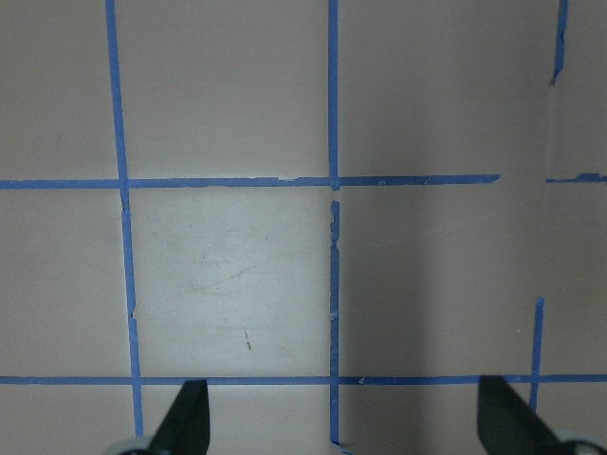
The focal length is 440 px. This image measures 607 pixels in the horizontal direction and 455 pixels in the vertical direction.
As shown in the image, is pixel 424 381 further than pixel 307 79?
Yes

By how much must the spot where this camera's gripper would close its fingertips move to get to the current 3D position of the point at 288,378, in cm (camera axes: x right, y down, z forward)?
(-3.3, 12.4, 37.3)

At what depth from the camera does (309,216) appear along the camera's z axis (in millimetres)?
504

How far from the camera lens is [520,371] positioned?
0.528m

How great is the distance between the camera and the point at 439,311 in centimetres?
51.9

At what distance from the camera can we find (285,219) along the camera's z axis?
1.657ft

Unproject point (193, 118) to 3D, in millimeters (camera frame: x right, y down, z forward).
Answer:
(-125, -124, 490)

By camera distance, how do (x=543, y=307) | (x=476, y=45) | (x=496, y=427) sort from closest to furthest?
(x=496, y=427)
(x=476, y=45)
(x=543, y=307)

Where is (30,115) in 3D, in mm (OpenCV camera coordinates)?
(-308, -128, 492)

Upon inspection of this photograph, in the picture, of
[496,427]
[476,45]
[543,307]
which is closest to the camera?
[496,427]

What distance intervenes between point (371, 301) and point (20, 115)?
1.483 feet

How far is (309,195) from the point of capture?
50.1 centimetres

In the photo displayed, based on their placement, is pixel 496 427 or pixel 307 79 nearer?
pixel 496 427

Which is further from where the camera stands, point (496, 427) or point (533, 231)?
point (533, 231)

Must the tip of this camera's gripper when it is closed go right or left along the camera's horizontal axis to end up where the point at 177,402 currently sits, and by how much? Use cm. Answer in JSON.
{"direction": "left", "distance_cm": 5.0}

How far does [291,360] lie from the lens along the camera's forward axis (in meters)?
0.530

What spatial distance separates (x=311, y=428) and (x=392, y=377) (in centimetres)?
11.9

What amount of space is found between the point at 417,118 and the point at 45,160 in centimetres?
42.2

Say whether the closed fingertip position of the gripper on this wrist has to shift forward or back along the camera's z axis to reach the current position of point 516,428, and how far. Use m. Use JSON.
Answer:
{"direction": "back", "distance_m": 0.042}

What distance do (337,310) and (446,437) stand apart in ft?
0.695

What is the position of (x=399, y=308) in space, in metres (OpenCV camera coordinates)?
(0.111, 0.093, 0.519)

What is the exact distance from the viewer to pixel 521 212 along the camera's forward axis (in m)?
0.501

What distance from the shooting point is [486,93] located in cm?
48.2

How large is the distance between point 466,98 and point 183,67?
0.312m

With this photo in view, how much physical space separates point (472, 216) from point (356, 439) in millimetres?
306

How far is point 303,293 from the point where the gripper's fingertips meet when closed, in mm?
358

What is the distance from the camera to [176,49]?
479 mm
